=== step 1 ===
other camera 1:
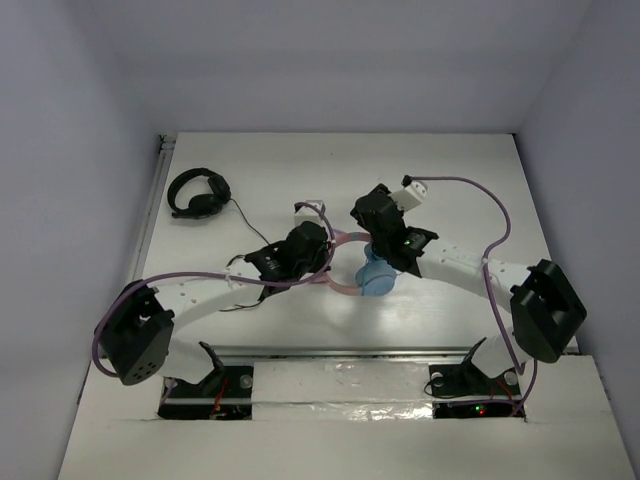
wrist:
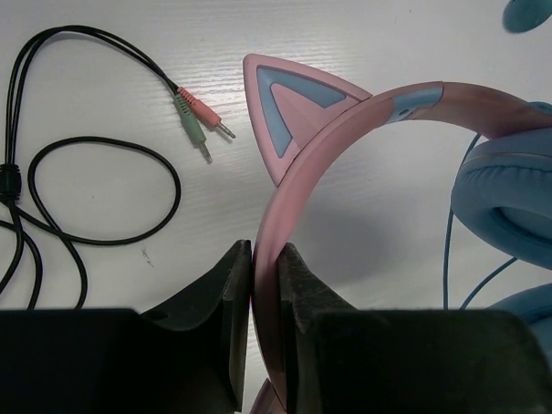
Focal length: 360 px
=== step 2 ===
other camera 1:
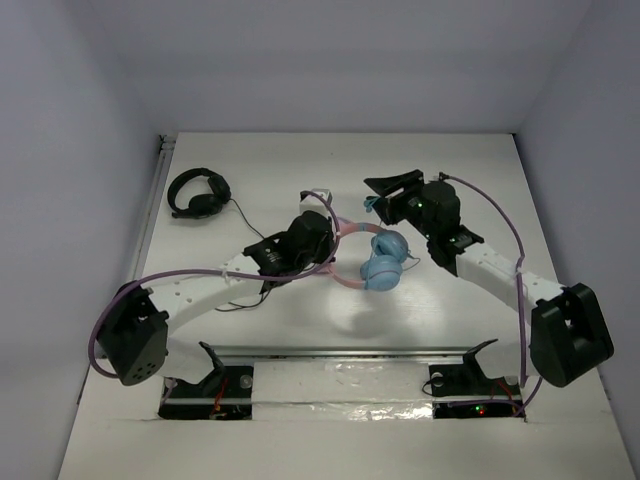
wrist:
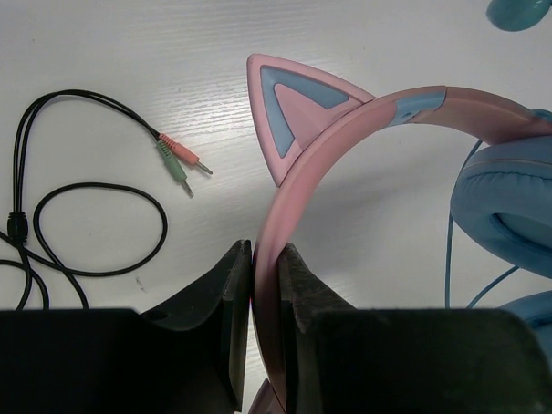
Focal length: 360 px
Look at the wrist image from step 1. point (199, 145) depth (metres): 0.24
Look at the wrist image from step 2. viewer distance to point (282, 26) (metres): 0.30
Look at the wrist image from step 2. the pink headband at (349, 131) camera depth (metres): 0.14
